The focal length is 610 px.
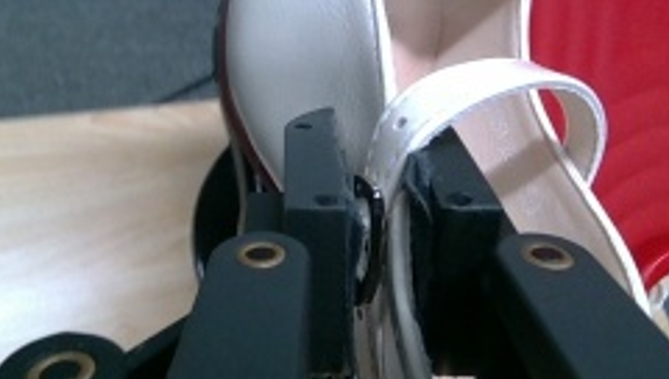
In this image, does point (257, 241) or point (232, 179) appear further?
point (232, 179)

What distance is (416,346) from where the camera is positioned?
0.09 meters

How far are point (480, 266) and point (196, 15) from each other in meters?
1.40

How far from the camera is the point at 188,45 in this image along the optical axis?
4.381 feet

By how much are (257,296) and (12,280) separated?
0.46 m

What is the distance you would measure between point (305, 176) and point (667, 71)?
270mm

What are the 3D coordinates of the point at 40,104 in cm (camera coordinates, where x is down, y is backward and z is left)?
(-16.7, -114.8, 58.0)

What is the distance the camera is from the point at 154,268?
1.652 ft

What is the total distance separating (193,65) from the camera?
1325 mm

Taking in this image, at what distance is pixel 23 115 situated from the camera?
44.40 inches

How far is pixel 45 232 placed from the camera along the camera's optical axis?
18.66 inches

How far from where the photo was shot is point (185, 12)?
4.460ft

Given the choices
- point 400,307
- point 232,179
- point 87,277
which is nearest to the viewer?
point 400,307

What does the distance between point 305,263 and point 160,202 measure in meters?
0.47

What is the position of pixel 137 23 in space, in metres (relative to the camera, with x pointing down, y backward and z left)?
(-0.369, -1.297, 0.437)

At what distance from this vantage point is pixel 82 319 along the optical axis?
0.47 meters

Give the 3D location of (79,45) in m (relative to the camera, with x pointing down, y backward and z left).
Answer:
(-0.301, -1.219, 0.535)

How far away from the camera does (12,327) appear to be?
1.454 feet

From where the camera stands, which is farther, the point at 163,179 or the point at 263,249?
the point at 163,179

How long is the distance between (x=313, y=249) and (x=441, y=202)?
0.02m

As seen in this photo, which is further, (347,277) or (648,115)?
(648,115)

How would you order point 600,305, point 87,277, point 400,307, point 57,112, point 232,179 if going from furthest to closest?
point 57,112 → point 232,179 → point 87,277 → point 400,307 → point 600,305
